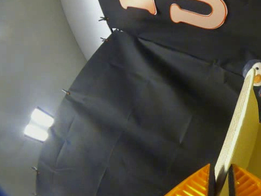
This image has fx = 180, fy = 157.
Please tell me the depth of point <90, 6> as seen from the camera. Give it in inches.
~50.3 in
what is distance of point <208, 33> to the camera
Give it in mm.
~779 mm
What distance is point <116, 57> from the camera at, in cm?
~132.0 cm
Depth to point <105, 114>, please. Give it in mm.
~1207 mm
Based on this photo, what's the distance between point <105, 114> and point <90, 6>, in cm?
~96.4 cm
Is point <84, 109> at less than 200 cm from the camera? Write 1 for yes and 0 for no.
1
